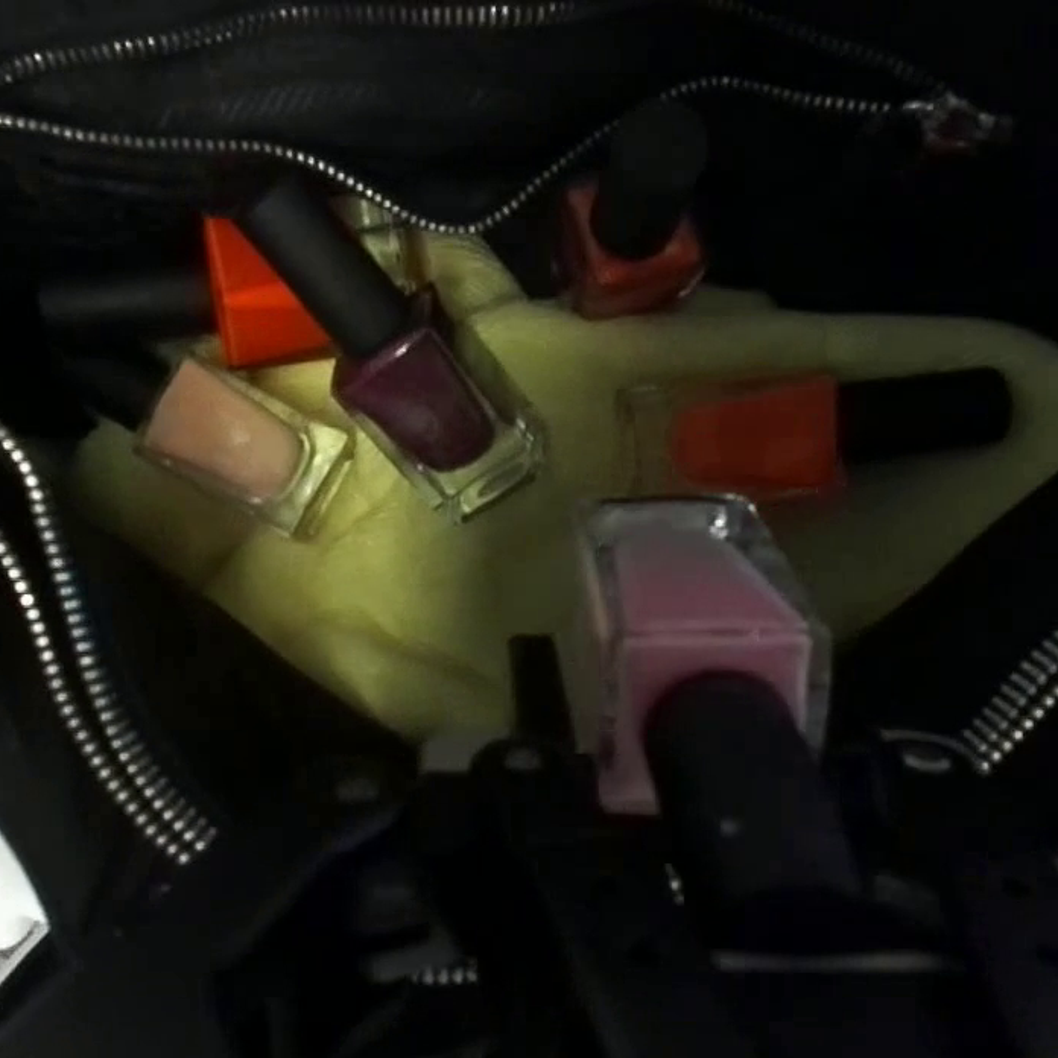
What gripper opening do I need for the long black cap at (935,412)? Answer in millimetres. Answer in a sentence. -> The breadth of the long black cap at (935,412) is about 16 millimeters.
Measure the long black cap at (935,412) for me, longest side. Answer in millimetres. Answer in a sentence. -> Physically, the long black cap at (935,412) is about 37 millimeters in length.
